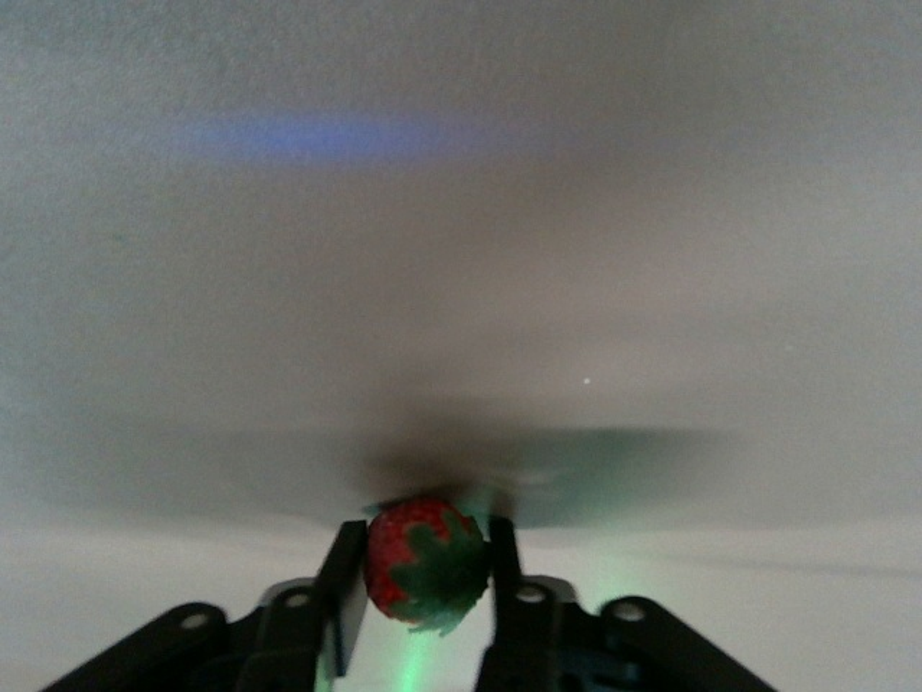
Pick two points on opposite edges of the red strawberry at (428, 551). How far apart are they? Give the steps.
True size ≈ 3.2 cm
Edge pixels: (420, 631), (434, 499)
Size in the image = √((434 − 420)² + (631 − 499)²) = 133 px
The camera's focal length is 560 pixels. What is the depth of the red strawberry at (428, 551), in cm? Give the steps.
Depth = focal length × true size / size in the image = 560 × 3.2 / 133 = 13.5 cm
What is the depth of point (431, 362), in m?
0.111
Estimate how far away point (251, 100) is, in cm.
7.5
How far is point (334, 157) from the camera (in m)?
0.080
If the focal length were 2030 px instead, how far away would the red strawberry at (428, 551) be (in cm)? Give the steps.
Depth = focal length × true size / size in the image = 2030 × 3.2 / 133 = 48.8 cm
